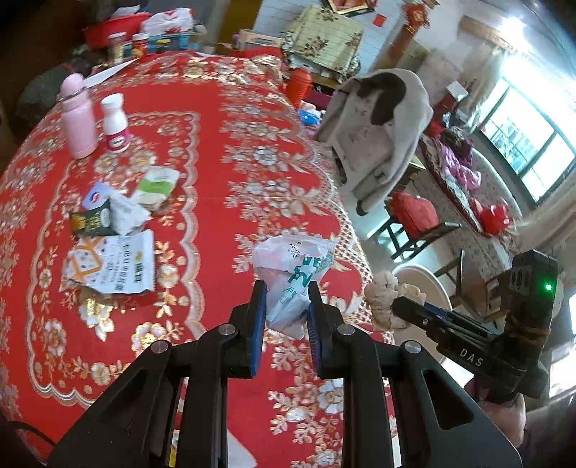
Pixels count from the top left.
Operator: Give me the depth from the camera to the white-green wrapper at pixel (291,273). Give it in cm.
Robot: 11.4 cm.
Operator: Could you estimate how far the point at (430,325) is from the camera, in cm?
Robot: 13.9 cm.
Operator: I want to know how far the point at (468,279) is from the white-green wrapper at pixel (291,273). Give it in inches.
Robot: 59.4 in.
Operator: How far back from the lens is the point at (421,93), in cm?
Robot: 56.1 cm.
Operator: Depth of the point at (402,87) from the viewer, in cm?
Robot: 60.8 cm.
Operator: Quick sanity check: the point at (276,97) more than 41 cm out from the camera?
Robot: Yep.
